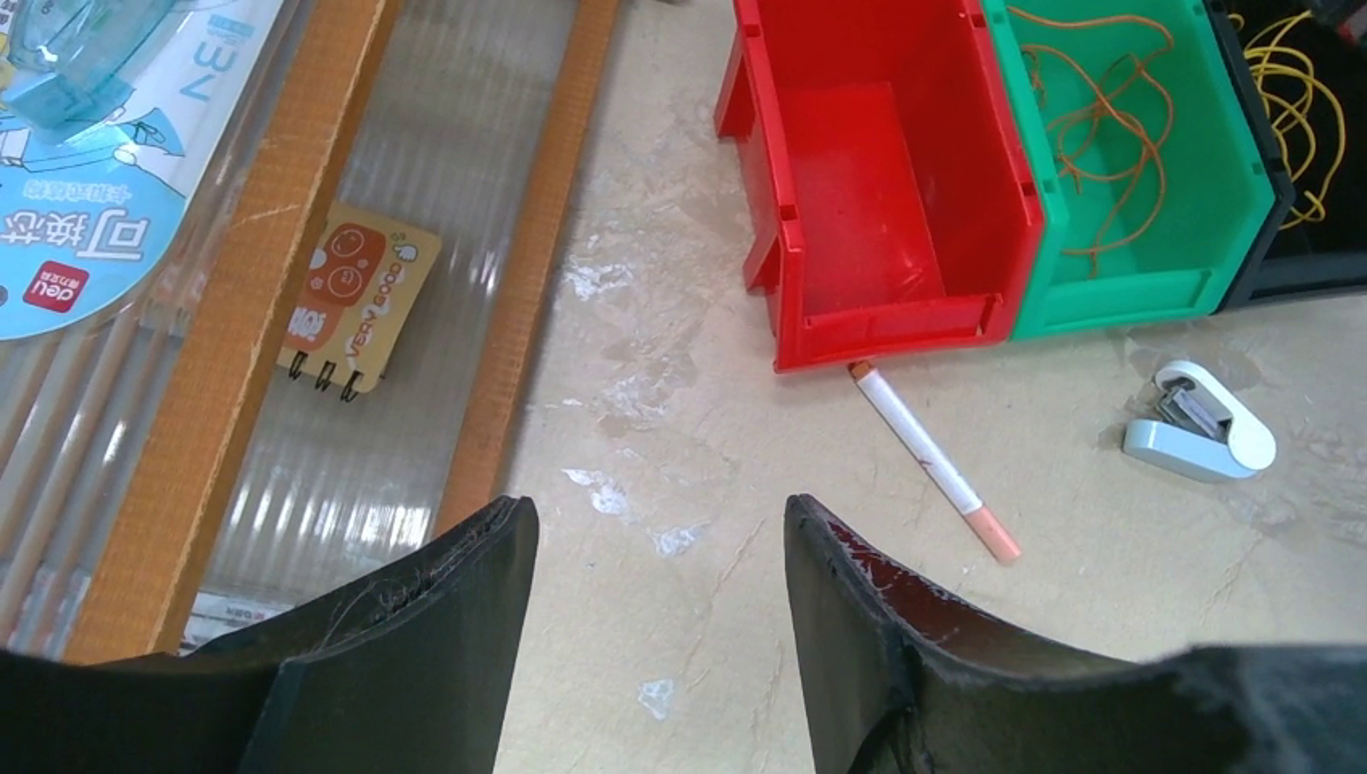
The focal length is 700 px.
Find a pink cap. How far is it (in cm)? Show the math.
Pixel: (988, 531)
Opposite edges: (975, 512), (1013, 560)
Size in pixels = sqrt((1013 - 975)^2 + (560 - 512)^2) = 61 px
Physical size: about 3.0 cm
Distance = focal length * physical size / size in pixels = 700 * 3.0 / 61 = 34.4 cm
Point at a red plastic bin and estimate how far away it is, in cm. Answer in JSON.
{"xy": [866, 120], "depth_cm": 39.5}
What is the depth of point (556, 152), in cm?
34.2
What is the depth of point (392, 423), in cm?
31.8
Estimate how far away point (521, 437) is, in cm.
33.2
